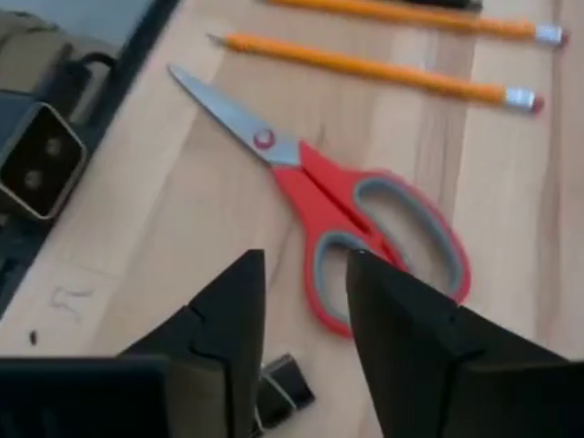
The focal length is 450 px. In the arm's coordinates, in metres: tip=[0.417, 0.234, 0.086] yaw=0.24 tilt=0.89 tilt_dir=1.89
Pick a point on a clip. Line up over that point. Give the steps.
Clip: at (284, 386)
Going straight down, the gripper lands at: (305, 340)
Error right in the image ≈ -0.009 m
Error up in the image ≈ -0.018 m
Image right, in the arm's axes = (cos(yaw), sin(yaw)) = (cos(0.24), sin(0.24)) = (0.971, 0.238)
Image up, in the arm's axes = (-sin(yaw), cos(yaw)) = (-0.238, 0.971)
Move = error right × image right + error up × image up = -0.009 × (0.971, 0.238) + (-0.018) × (-0.238, 0.971) = (-0.004, -0.020) m
New position = tip + move = (0.417, 0.234) + (-0.004, -0.020) = (0.413, 0.214) m
Distance to move = √((-0.004)² + (-0.020)²) = 0.02040 m
Already lined up (within 0.02 m)? 0.02040 ≥ 0.02, so no
